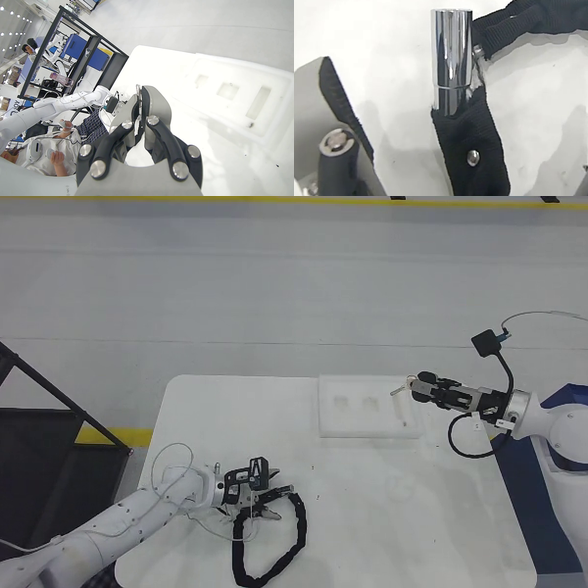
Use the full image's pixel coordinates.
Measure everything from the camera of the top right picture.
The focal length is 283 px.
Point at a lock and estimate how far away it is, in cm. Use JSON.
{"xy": [451, 64], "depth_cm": 12.2}
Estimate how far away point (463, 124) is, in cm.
12.4
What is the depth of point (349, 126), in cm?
9.3
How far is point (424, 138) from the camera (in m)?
0.144
